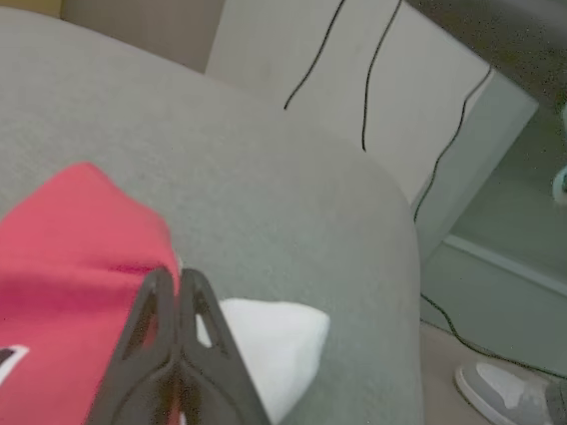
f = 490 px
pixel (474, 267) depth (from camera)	107.1 cm.
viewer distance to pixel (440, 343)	115.3 cm.
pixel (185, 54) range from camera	87.1 cm.
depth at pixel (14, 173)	24.5 cm.
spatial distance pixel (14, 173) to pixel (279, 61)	80.1 cm.
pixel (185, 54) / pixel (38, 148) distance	64.1 cm.
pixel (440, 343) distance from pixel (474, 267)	19.9 cm.
